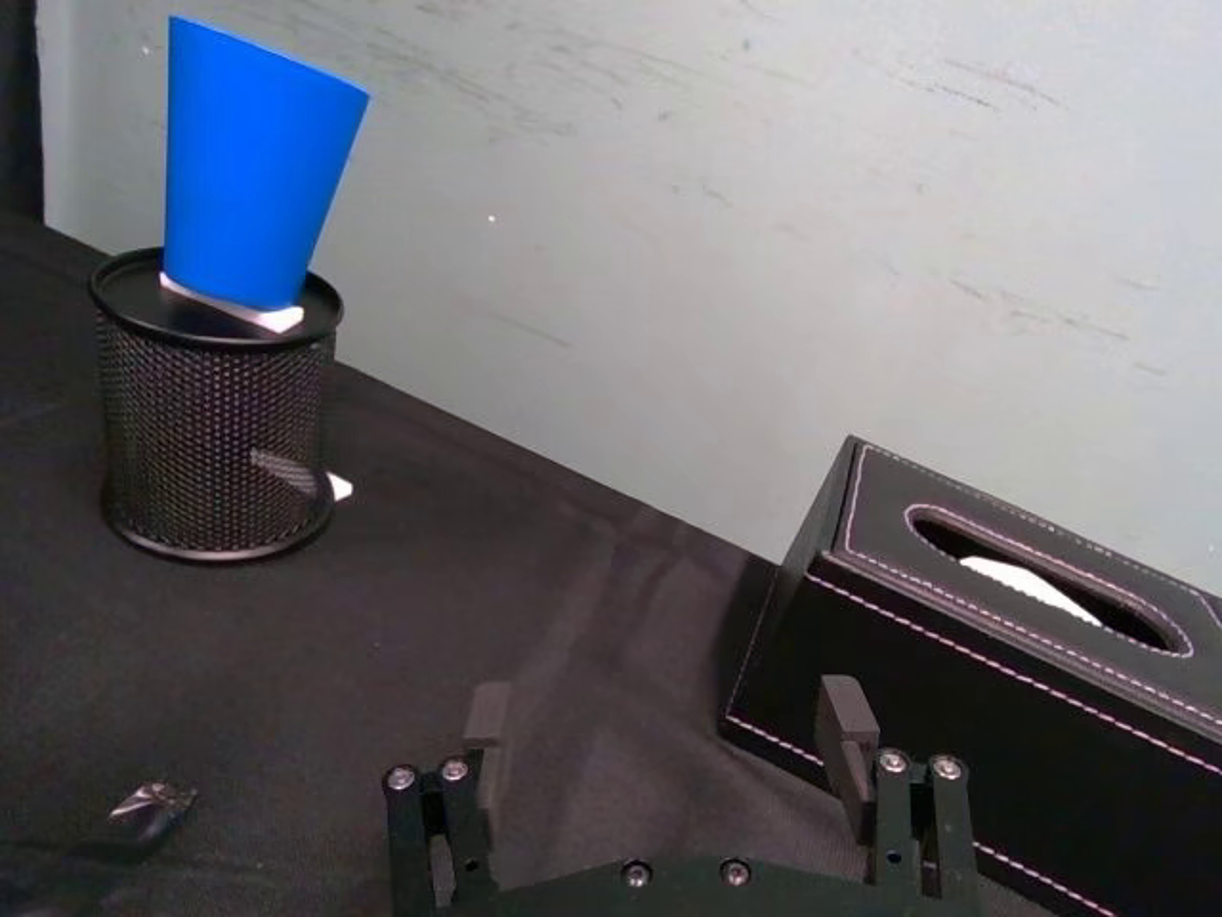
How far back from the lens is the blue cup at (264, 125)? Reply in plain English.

The distance from the camera to the blue cup at (264, 125) is 9.2 inches.

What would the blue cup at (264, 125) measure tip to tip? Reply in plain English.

The longest side of the blue cup at (264, 125) is approximately 3.2 inches.

